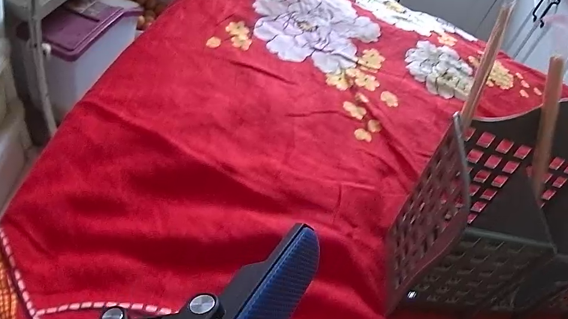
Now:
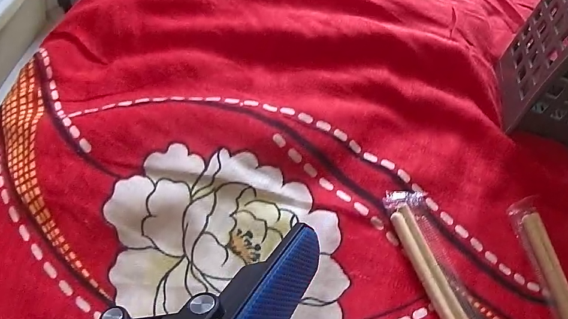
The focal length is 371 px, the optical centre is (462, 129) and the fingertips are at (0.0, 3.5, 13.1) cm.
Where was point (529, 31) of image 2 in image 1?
[405, 216]
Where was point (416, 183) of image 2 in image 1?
out of view
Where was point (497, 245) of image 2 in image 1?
out of view
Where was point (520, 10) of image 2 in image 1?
[418, 163]
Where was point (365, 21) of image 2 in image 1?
[253, 219]
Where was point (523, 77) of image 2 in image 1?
[399, 265]
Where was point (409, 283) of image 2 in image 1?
out of view
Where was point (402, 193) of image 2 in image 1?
out of view
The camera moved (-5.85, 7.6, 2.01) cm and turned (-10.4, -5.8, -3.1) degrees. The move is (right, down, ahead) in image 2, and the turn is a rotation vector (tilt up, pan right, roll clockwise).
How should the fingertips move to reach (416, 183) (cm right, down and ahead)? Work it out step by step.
Match in image 1: out of view, so can't triangulate
Depth by eye ≈ 17.0 cm
Right of the camera = (x - centre x) * depth / focal length = (416 - 462) * 17.0 / 371 = -2.1 cm
Down from the camera = (y - centre y) * depth / focal length = (183 - 129) * 17.0 / 371 = 2.5 cm
From the fingertips = (right, down, depth) - fingertips = (-2.1, 2.5, 17.0) - (0.0, 3.5, 13.1) = (-2.1, -1.0, 3.9) cm
Between the fingers? no
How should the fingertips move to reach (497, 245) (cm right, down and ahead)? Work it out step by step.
Match in image 1: out of view, so can't triangulate
Depth by eye ≈ 17.0 cm
Right of the camera ≈ 1.6 cm
Down from the camera ≈ 5.5 cm
From the fingertips = (right, down, depth) - fingertips = (1.6, 5.5, 17.0) - (0.0, 3.5, 13.1) = (1.6, 2.0, 3.9) cm
Between the fingers? no
